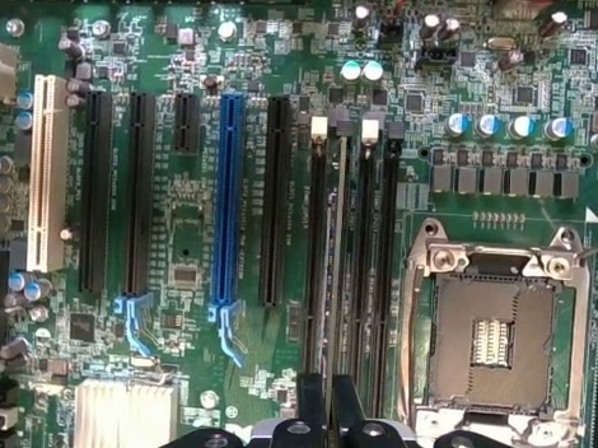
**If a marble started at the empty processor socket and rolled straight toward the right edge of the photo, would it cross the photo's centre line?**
no

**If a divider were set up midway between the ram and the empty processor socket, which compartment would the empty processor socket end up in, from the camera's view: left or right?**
right

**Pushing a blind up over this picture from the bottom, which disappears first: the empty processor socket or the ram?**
the empty processor socket

